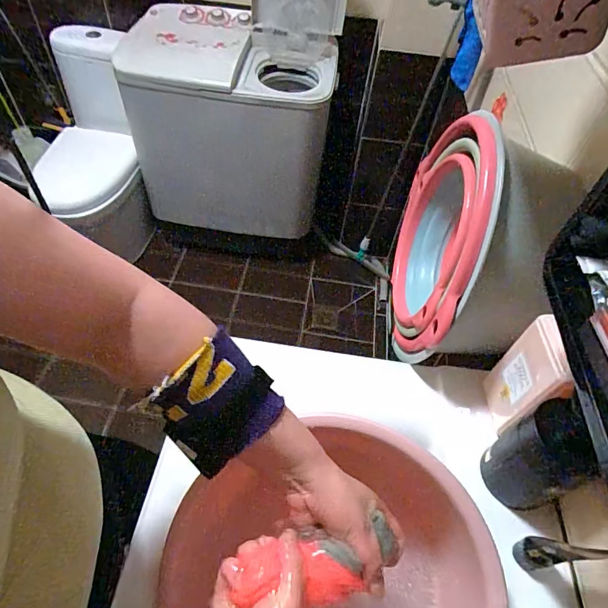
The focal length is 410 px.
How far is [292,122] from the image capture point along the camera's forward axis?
1.45 metres

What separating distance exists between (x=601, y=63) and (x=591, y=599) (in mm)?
613

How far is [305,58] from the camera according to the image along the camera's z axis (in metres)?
1.58

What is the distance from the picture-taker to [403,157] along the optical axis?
1670mm

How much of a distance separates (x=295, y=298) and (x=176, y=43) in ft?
3.66

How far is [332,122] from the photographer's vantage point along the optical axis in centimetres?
149.5

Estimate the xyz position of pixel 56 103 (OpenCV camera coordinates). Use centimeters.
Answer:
(-116.1, -94.1, 190.8)

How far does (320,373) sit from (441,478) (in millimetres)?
263

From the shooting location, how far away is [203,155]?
5.418 feet

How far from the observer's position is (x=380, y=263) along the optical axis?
1.96m

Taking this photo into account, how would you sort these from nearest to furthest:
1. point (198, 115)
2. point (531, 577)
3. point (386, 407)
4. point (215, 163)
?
point (531, 577) < point (386, 407) < point (198, 115) < point (215, 163)

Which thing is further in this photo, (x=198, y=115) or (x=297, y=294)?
(x=297, y=294)

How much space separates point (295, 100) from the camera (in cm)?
140.1

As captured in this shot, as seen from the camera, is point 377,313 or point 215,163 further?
point 377,313

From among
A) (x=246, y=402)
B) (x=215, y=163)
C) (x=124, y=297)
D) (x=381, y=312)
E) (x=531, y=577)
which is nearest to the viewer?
(x=124, y=297)

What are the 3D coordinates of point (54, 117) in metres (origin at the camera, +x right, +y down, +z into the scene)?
(-1.199, -0.896, 1.948)

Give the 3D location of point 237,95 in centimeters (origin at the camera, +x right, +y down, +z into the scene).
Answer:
(-22.5, -70.6, 139.6)

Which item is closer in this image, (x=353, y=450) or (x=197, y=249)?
(x=353, y=450)

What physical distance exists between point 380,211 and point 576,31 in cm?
150.3

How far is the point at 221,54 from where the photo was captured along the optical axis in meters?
1.47

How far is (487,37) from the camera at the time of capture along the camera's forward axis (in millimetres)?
429

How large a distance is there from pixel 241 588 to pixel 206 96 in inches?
58.52

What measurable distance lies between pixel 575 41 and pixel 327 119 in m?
1.14
